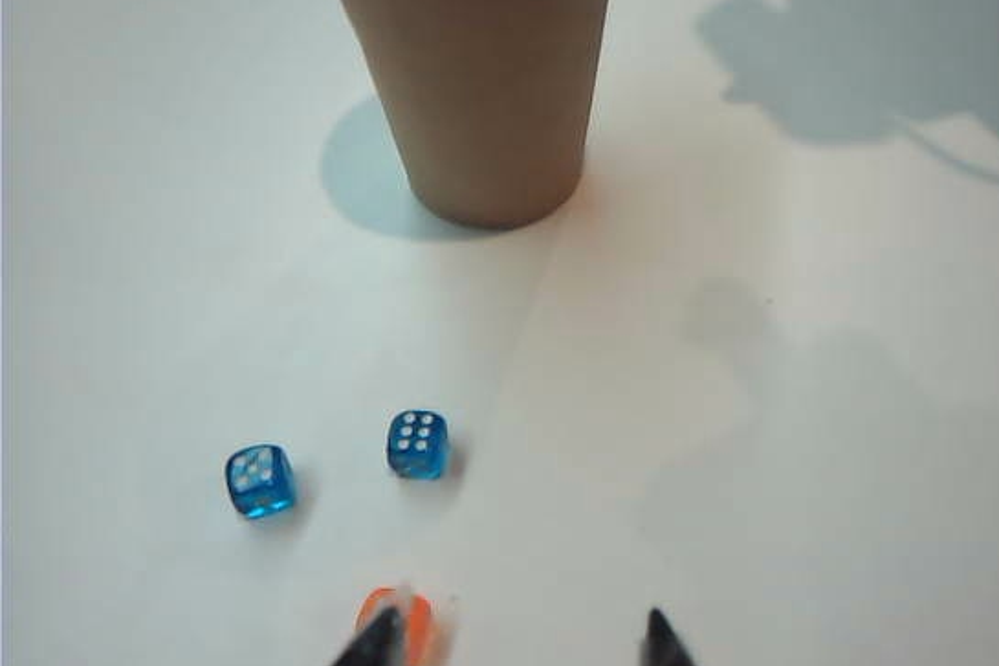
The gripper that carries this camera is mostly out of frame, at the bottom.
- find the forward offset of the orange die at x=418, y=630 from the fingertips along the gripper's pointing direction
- 0.05 metres.
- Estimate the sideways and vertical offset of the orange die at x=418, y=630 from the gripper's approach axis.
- 0.03 metres to the left, 0.05 metres down.
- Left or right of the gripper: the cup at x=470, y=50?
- Left.
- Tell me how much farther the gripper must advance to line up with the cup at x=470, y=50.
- 0.13 metres.
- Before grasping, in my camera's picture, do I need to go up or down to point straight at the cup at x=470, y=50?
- Up.
